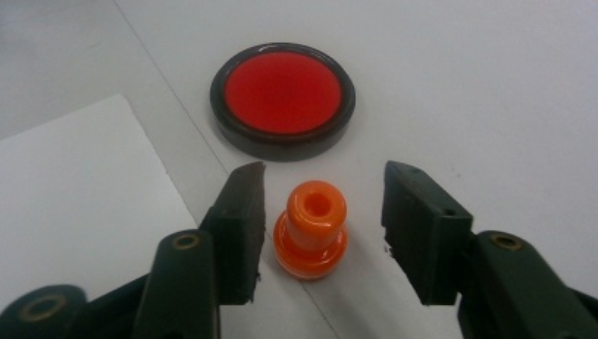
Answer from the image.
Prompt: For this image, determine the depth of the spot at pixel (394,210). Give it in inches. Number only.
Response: 3.6

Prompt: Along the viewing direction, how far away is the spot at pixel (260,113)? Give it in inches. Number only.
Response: 5.7

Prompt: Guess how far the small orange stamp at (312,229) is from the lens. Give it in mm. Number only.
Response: 91

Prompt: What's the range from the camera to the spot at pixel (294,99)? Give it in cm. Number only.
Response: 15.0

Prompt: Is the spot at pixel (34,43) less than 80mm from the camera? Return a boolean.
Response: false

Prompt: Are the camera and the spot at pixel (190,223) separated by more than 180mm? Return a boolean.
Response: false

